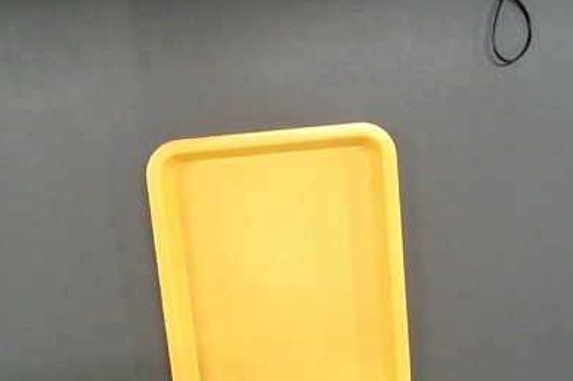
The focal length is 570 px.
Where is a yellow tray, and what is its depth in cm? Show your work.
Location: (279, 242)
Endpoints: (161, 291), (402, 269)
Apparent span = √((402 − 161)² + (291 − 269)²) = 242 px
Real span ≈ 26.5 cm
Distance = focal length × real span / apparent span = 570 × 26.5 / 242 = 62.4 cm
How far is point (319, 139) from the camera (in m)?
0.604
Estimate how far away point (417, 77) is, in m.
0.620
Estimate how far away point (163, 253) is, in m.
0.618
